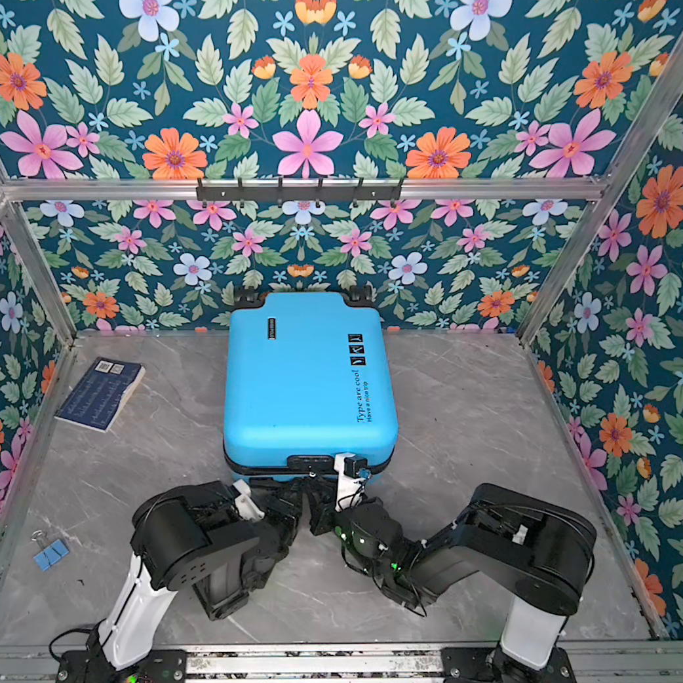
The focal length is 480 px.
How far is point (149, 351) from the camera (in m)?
1.199
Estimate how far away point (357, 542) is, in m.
0.699
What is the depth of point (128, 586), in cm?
57.9
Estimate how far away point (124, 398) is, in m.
1.084
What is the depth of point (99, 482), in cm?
97.0
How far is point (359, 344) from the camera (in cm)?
90.5
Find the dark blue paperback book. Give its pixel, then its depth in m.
(94, 404), 1.075 m
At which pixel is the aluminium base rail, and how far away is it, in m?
(256, 676), 0.762 m
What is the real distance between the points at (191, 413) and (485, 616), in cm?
68.4
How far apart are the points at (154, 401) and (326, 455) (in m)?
0.466
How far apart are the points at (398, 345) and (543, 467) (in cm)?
41.3
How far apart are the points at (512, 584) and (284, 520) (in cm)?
39.4
